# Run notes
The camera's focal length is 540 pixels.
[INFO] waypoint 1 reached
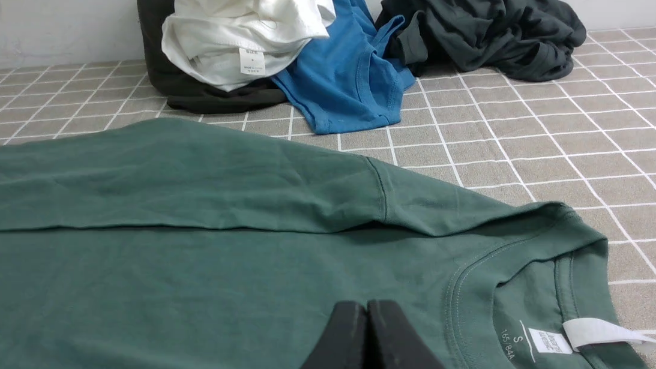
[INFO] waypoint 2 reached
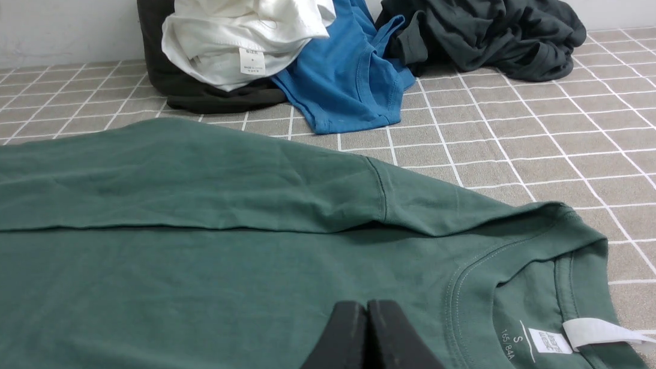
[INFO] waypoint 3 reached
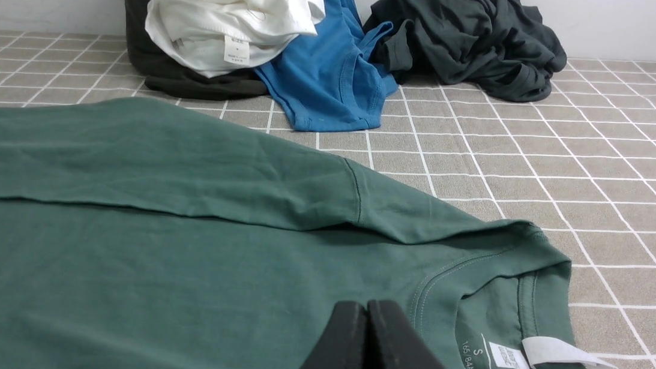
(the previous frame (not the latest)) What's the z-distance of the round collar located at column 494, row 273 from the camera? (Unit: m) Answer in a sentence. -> The estimated depth of the round collar located at column 494, row 273 from the camera is 0.341 m.
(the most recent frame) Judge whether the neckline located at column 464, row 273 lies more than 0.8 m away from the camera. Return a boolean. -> false
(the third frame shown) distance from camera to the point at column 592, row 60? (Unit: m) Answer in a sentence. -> Measured from the camera, the point at column 592, row 60 is 0.742 m away.
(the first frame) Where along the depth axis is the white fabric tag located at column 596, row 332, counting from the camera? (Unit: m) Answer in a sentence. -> The distance between the lens and the white fabric tag located at column 596, row 332 is 0.291 m.
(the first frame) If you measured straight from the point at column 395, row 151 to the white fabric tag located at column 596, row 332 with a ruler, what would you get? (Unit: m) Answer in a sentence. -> As the crow flies, the point at column 395, row 151 to the white fabric tag located at column 596, row 332 is 0.246 m.
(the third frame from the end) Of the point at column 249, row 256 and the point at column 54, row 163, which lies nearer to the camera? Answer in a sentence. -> The point at column 249, row 256 and the point at column 54, row 163 differ in depth, and the closer of them is the point at column 249, row 256.
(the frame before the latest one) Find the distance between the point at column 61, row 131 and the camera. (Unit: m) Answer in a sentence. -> Relative to the camera, the point at column 61, row 131 sits at a depth of 0.585 m.
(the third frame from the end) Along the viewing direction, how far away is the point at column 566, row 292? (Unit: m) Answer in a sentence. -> The range from the camera to the point at column 566, row 292 is 0.325 m.
